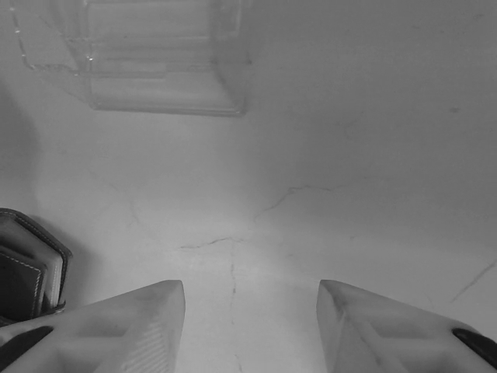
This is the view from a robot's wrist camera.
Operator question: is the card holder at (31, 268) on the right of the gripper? no
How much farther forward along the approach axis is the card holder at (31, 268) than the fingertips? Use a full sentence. The card holder at (31, 268) lies ahead of the gripper tips, along the gripper axis, by 2.6in.
